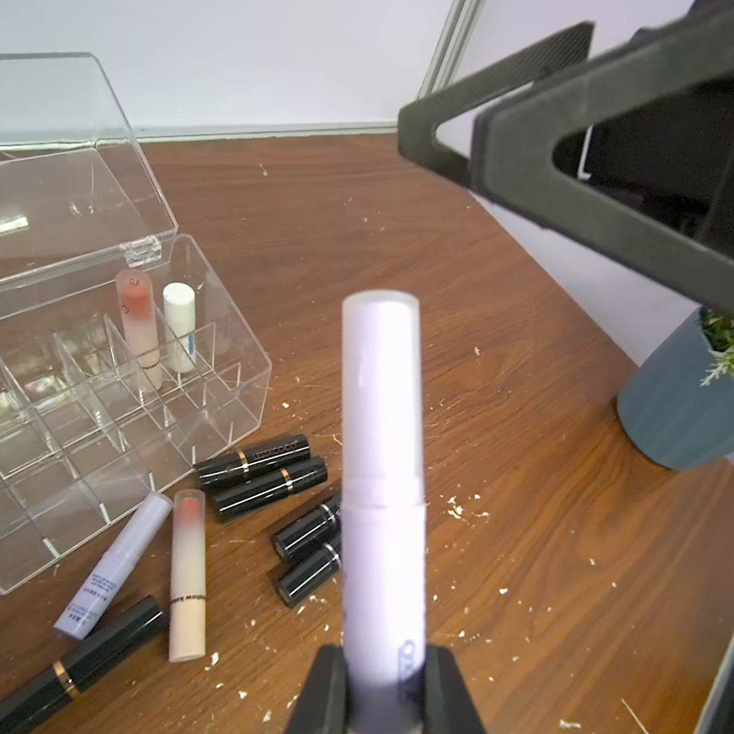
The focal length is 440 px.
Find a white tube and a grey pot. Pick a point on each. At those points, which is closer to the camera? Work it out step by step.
White tube: at (385, 497), depth ~ 8.4 cm
Grey pot: at (687, 424), depth ~ 42.3 cm
Compare the depths: 8.4 < 42.3
Closer: white tube
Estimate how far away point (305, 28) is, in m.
0.524
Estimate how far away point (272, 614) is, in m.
0.275
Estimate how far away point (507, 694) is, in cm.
29.9
